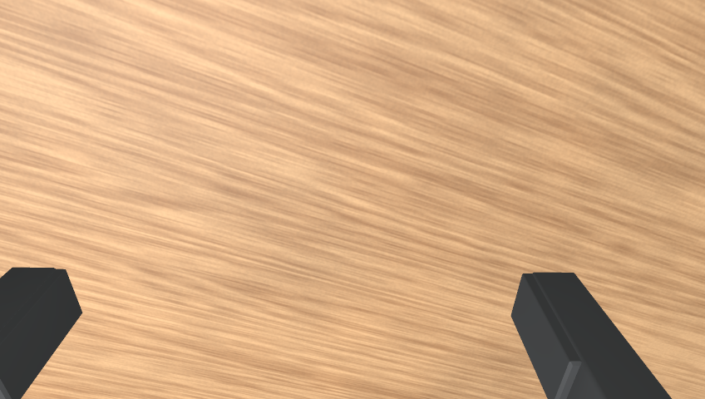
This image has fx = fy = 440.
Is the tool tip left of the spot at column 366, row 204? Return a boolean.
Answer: True
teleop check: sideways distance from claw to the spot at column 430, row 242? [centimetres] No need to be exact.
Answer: Roughly 4 centimetres right for the spot at column 430, row 242.
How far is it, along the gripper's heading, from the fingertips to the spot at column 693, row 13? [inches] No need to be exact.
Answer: Estimated 1 inch.
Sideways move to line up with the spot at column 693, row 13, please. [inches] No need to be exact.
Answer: 3 inches right or so.
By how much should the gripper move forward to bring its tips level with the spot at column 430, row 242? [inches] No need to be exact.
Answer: Around 1 inch forward.
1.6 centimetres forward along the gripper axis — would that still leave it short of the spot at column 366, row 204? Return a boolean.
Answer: True
